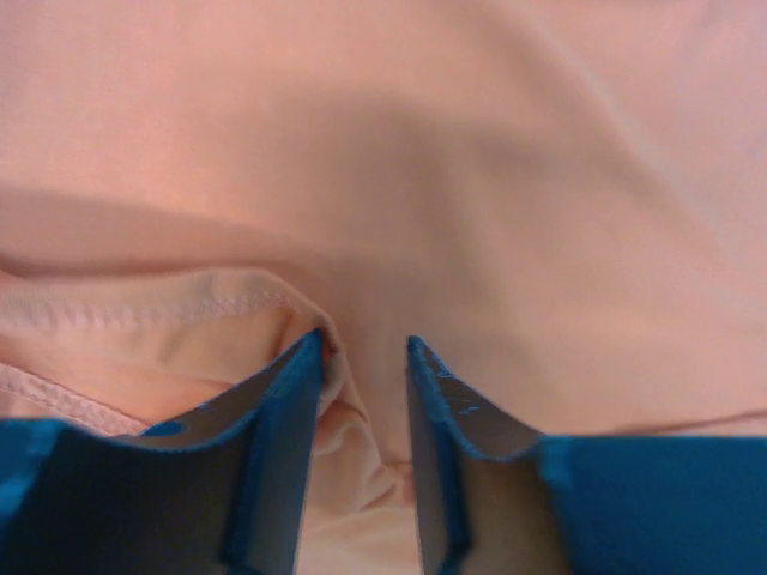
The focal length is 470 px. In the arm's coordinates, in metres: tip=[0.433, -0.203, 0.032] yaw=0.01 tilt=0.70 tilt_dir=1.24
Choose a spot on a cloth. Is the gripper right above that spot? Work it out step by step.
Cloth: at (515, 182)
Where the gripper would land: (352, 330)
Error right in the picture ≈ 0.058 m
Error up in the picture ≈ 0.051 m
Picture right, in the arm's axes = (cos(yaw), sin(yaw)) = (cos(0.01), sin(0.01)) = (1.000, 0.010)
Picture up, in the arm's axes = (-sin(yaw), cos(yaw)) = (-0.010, 1.000)
Move = error right × picture right + error up × picture up = 0.058 × (1.000, 0.010) + 0.051 × (-0.010, 1.000) = (0.057, 0.052) m
New position = tip + move = (0.433, -0.203) + (0.057, 0.052) = (0.490, -0.151) m
Distance to move = √(0.057² + 0.052²) = 0.077 m
Lined up (within 0.02 m)? 0.077 ≥ 0.02, so no
